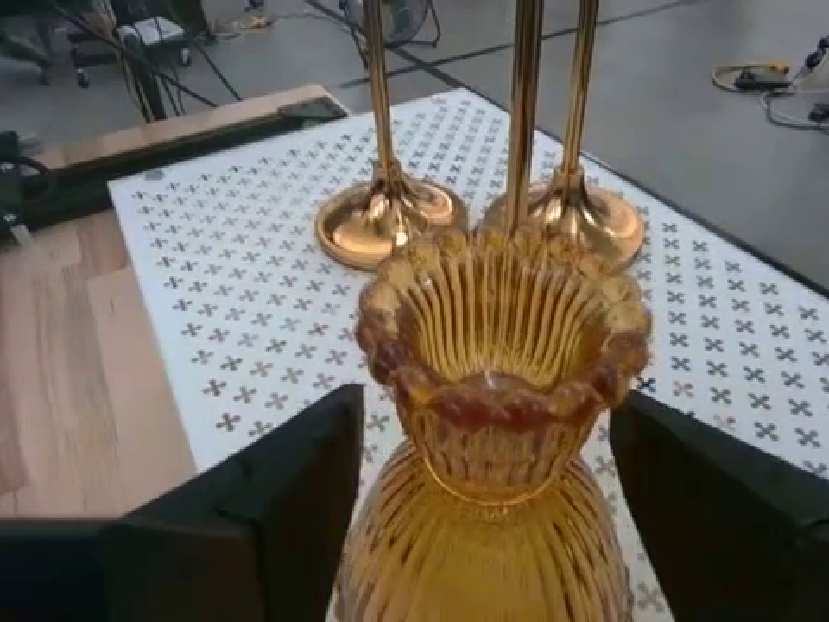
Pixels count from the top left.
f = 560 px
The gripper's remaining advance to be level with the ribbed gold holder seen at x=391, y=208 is 132 mm.
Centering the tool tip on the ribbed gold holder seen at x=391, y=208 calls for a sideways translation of 30 mm to the left.
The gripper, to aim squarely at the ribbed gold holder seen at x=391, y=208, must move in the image up.
